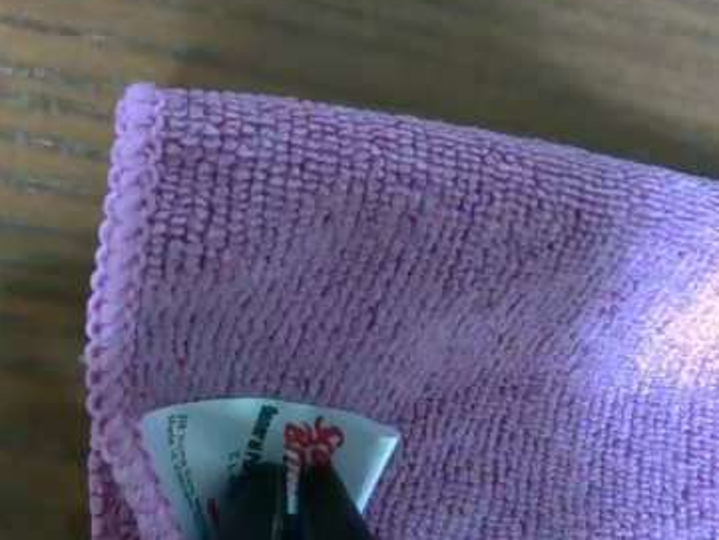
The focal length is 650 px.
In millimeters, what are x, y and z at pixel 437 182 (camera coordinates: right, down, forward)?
(11, -13, 96)

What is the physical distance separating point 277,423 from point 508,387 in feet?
0.127

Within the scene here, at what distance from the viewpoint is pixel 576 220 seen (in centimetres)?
10.3

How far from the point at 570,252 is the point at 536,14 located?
0.044 metres

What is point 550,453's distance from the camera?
108 mm

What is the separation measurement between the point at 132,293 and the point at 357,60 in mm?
53

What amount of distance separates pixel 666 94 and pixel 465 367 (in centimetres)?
6.7

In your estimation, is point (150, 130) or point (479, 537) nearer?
point (150, 130)

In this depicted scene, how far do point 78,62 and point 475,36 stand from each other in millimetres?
65

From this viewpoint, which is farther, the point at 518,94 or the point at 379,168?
the point at 518,94

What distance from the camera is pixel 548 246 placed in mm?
102

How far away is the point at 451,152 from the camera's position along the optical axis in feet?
0.317

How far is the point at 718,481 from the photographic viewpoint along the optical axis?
0.391 ft

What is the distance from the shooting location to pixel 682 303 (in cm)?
11.2

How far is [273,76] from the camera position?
10.1cm

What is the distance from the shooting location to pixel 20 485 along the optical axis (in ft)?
0.289

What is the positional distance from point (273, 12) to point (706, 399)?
0.098 m

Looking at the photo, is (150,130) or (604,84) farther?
(604,84)

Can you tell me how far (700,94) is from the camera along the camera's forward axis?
0.129 metres

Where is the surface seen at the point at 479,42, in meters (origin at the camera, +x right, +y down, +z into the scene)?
(0.020, -0.039, 0.114)

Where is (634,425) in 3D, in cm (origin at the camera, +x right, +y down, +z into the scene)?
(4.6, 2.6, 11.4)
